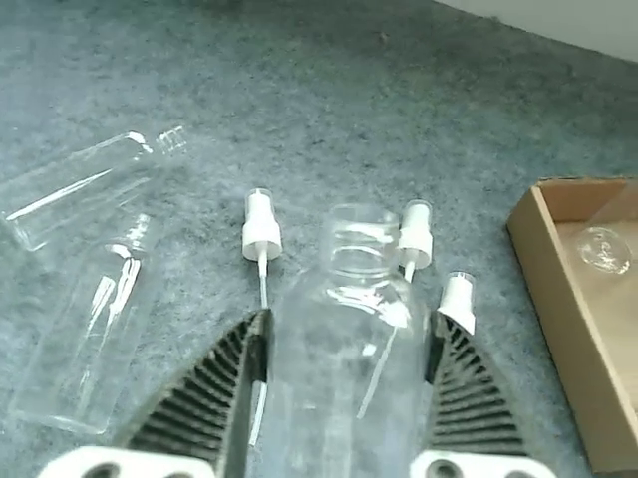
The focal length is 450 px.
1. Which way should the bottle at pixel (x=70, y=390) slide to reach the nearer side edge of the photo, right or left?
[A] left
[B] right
[A]
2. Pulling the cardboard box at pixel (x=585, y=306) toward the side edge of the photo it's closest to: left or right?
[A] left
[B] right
[B]
